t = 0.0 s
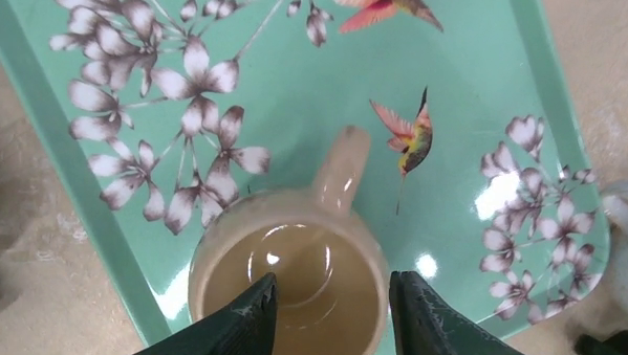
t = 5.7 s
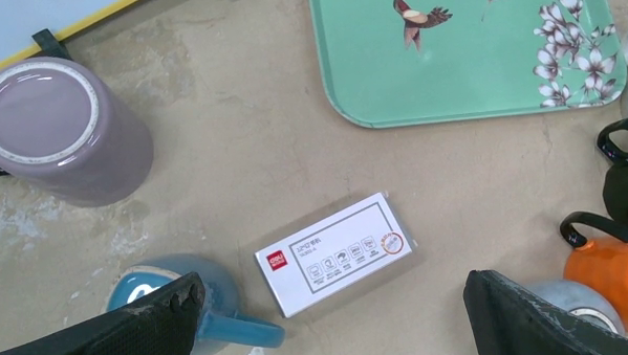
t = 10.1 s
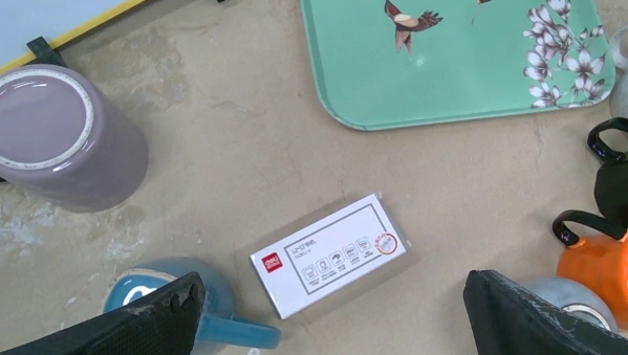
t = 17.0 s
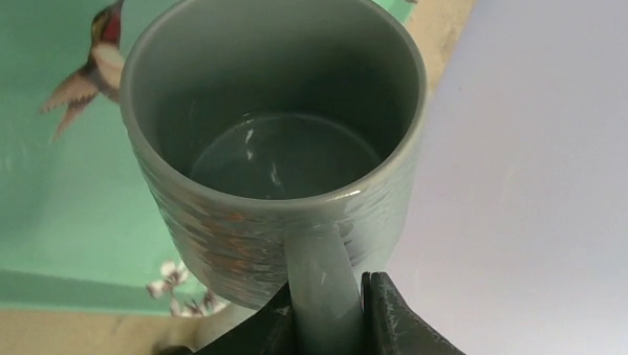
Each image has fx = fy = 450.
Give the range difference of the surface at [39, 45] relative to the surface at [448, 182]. -48.6 cm
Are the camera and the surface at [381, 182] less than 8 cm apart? no
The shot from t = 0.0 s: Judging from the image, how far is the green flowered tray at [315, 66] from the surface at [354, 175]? 10.2 cm
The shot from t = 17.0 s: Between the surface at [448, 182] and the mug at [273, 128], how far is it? 52.9 cm
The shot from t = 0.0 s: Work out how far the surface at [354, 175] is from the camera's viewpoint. 21.0 cm
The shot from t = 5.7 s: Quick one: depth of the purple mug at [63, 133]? 30.9 cm
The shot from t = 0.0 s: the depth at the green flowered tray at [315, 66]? 28.5 cm
